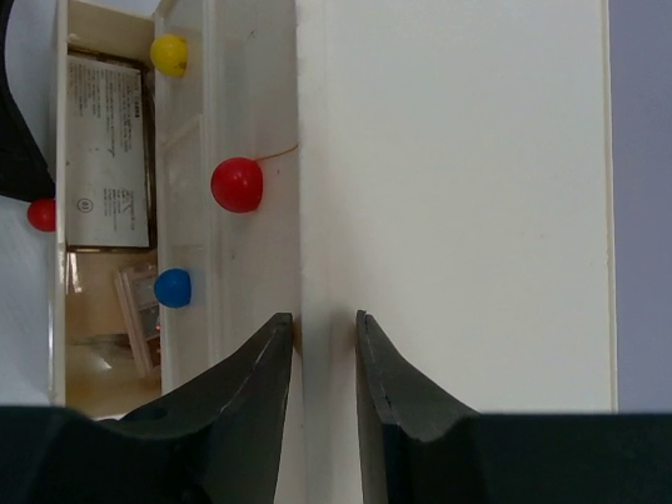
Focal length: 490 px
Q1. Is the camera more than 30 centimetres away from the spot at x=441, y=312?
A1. no

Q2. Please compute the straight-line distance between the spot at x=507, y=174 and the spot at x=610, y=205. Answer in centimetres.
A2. 7.6 centimetres

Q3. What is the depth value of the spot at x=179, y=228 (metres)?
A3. 0.244 metres

